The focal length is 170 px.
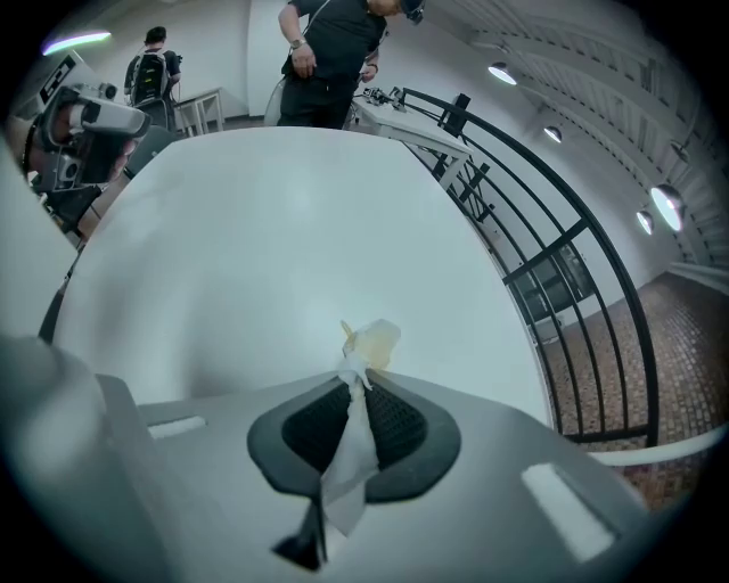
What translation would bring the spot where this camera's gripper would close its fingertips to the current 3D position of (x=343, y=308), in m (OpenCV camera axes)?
(-0.007, -0.037, 0.022)

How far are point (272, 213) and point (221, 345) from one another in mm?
130

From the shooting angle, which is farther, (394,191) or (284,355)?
(394,191)

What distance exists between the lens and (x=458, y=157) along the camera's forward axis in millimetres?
708

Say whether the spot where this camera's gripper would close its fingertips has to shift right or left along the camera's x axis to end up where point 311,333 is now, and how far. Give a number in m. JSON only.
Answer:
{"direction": "left", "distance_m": 0.028}

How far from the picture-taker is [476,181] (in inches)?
119.68

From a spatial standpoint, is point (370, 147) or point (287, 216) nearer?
point (287, 216)

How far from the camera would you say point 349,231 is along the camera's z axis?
164 millimetres

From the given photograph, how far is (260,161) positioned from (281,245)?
0.178 m

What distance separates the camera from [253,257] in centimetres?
13.0

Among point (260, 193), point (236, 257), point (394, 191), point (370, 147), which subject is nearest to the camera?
point (236, 257)

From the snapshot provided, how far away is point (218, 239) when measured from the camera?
12.9 centimetres

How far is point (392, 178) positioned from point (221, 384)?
0.308 m

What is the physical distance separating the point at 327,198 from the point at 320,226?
4.6 cm

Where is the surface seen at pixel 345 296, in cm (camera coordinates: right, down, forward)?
(-1.3, 0.8, 13.2)

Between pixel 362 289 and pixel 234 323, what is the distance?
0.099 meters

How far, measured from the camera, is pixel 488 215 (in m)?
3.764

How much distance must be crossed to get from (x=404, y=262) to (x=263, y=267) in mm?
124

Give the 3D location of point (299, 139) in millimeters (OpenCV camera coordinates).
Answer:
(-119, -275, 255)

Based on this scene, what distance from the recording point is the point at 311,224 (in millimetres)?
159

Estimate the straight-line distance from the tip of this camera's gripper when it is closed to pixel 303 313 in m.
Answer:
0.050

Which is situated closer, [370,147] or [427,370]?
[427,370]

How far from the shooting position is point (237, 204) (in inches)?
6.00

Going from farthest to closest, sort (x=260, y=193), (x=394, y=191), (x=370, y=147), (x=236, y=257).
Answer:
(x=370, y=147) > (x=394, y=191) > (x=260, y=193) > (x=236, y=257)

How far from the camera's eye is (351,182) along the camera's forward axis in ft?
0.683

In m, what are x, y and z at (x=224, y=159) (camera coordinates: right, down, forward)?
(-0.214, -0.198, 0.189)
